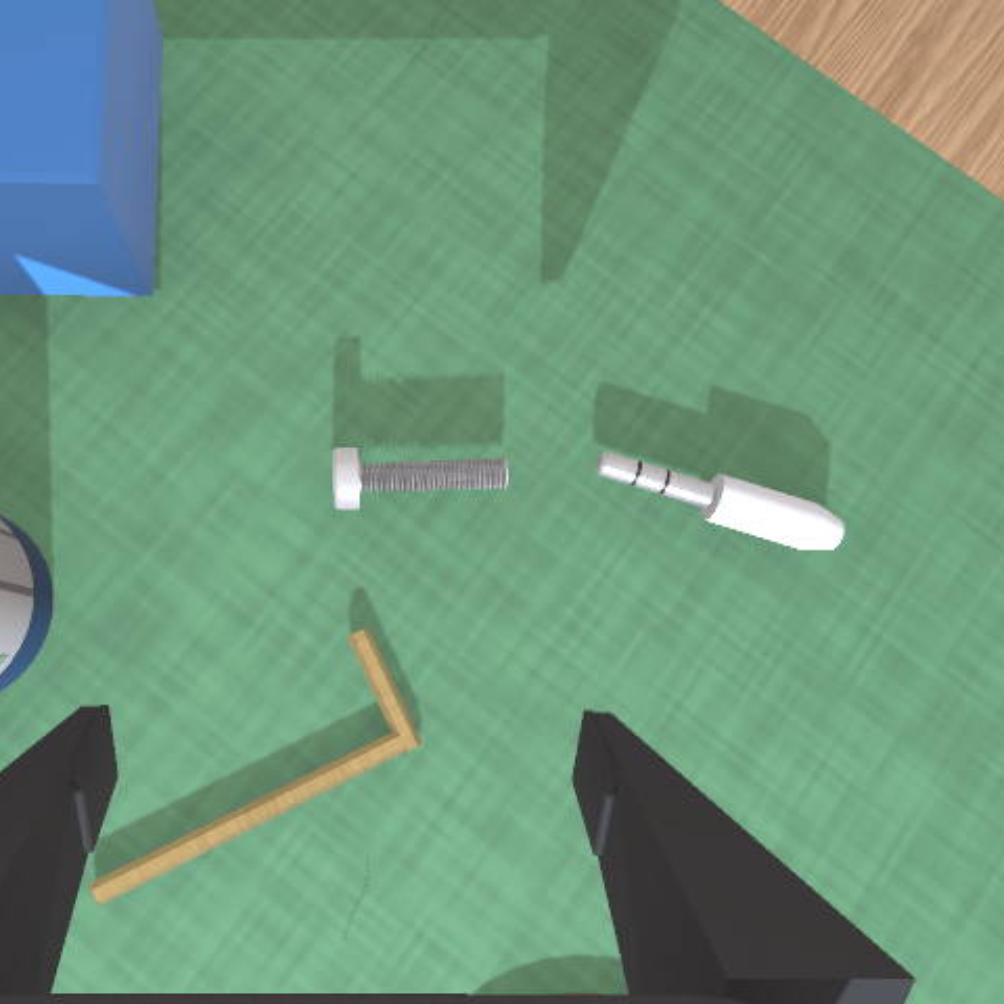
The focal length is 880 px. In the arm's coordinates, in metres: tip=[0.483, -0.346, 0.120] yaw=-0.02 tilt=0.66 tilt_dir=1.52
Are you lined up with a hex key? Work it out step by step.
Hex key: pixel (287, 793)
Where the gripper would land if lowered straight down: (343, 724)
Offset right in the image ~ -0.013 m
Offset up in the image ~ -0.015 m
Image right, in the arm's axes = (cos(yaw), sin(yaw)) = (cos(-0.02), sin(-0.02)) = (1.000, -0.020)
Image up, in the arm's axes = (-sin(yaw), cos(yaw)) = (0.020, 1.000)
Move = offset right * image right + offset up * image up = -0.013 * (1.000, -0.020) + (-0.015) * (0.020, 1.000) = (-0.013, -0.015) m
New position = tip + move = (0.483, -0.346) + (-0.013, -0.015) = (0.470, -0.361) m
Length of the move = sqrt((-0.013)**2 + (-0.015)**2) = 0.01985 m
Lined up (within 0.02 m)? 0.01985 < 0.02, so yes
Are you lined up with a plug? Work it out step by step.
Plug: pixel (735, 503)
Where the gripper would land if lowered straight down: (343, 724)
Offset right in the image ~ 0.095 m
Offset up in the image ~ 0.055 m
Image right, in the arm's axes = (cos(yaw), sin(yaw)) = (cos(-0.02), sin(-0.02)) = (1.000, -0.020)
Image up, in the arm's axes = (-sin(yaw), cos(yaw)) = (0.020, 1.000)
Move = offset right * image right + offset up * image up = 0.095 * (1.000, -0.020) + 0.055 * (0.020, 1.000) = (0.096, 0.053) m
New position = tip + move = (0.483, -0.346) + (0.096, 0.053) = (0.579, -0.293) m
Length of the move = sqrt(0.096**2 + 0.053**2) = 0.110 m
Lined up (within 0.02 m)? 0.110 >= 0.02, so no
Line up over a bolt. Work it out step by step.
Bolt: pixel (411, 475)
Where the gripper would land if lowered straight down: (343, 724)
Offset right in the image ~ 0.015 m
Offset up in the image ~ 0.060 m
Image right, in the arm's axes = (cos(yaw), sin(yaw)) = (cos(-0.02), sin(-0.02)) = (1.000, -0.020)
Image up, in the arm's axes = (-sin(yaw), cos(yaw)) = (0.020, 1.000)
Move = offset right * image right + offset up * image up = 0.015 * (1.000, -0.020) + 0.060 * (0.020, 1.000) = (0.016, 0.060) m
New position = tip + move = (0.483, -0.346) + (0.016, 0.060) = (0.499, -0.286) m
Length of the move = sqrt(0.016**2 + 0.060**2) = 0.062 m
Lined up before moving (within 0.02 m)? 0.062 >= 0.02, so no
